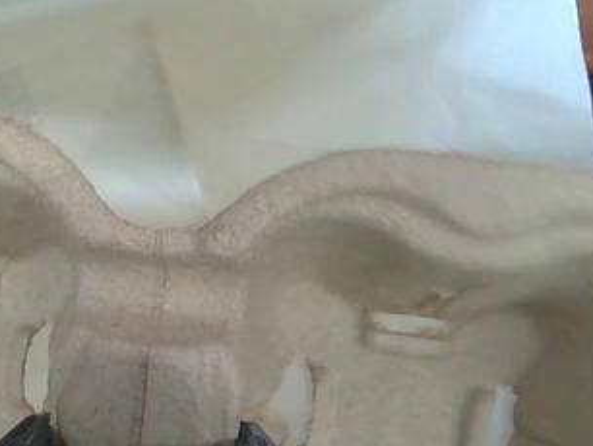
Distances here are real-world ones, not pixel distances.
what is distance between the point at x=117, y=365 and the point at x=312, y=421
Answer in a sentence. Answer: The segment joining the point at x=117, y=365 and the point at x=312, y=421 has a length of 5.6 centimeters.
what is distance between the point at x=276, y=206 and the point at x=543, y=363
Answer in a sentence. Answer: The segment joining the point at x=276, y=206 and the point at x=543, y=363 has a length of 7.1 centimeters.
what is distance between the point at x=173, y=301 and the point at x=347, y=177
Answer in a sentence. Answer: The segment joining the point at x=173, y=301 and the point at x=347, y=177 has a length of 3.6 centimeters.
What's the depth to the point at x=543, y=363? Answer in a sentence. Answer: The point at x=543, y=363 is at a depth of 16.2 centimeters.
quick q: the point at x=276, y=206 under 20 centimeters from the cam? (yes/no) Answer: yes
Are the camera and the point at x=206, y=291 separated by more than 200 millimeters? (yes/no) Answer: no
